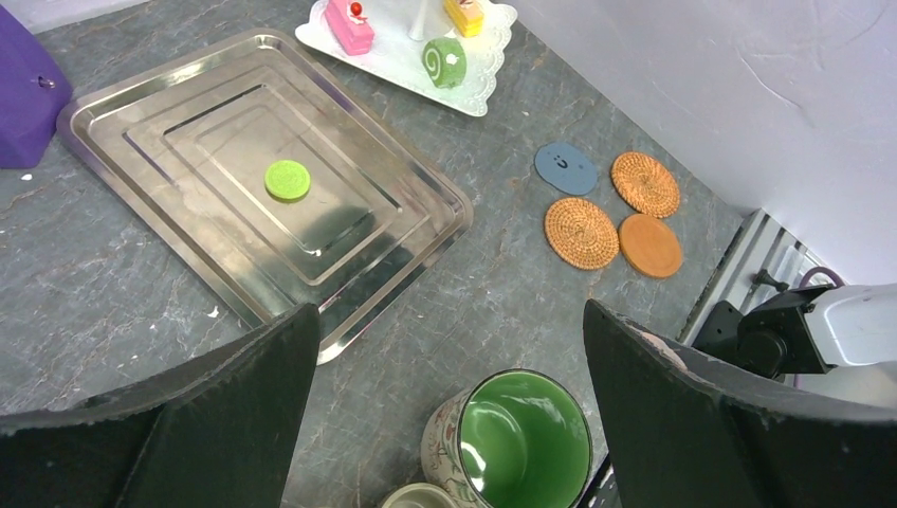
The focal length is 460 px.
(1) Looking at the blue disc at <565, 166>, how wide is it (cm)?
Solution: 8.4 cm, roughly.
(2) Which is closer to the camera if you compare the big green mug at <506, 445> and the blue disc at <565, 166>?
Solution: Closer: the big green mug
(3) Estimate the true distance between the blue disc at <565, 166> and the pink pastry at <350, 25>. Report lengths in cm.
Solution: It comes to 31.7 cm.
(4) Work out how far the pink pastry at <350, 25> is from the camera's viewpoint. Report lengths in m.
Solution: I'd say 0.541 m.
